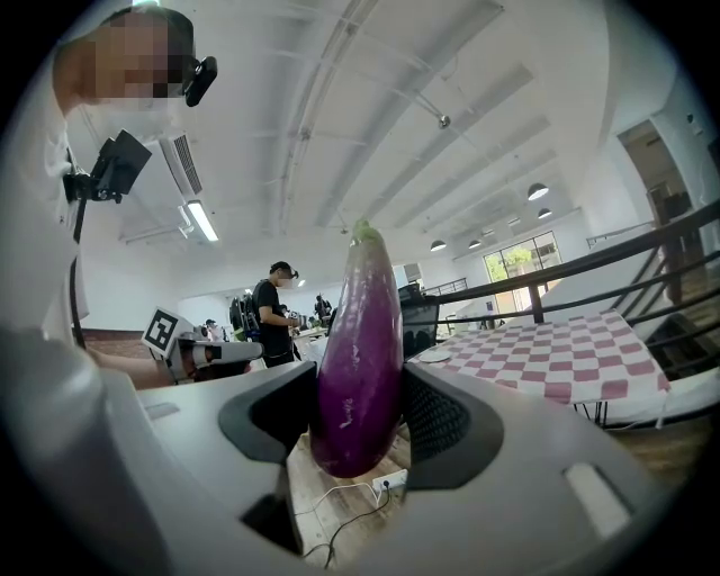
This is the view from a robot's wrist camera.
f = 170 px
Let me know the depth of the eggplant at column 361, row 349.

7.9 cm

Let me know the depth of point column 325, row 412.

7.1 cm

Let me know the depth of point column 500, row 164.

293.3 cm

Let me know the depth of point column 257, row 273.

407.4 cm

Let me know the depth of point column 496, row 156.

280.9 cm

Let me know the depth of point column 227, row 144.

162.1 cm

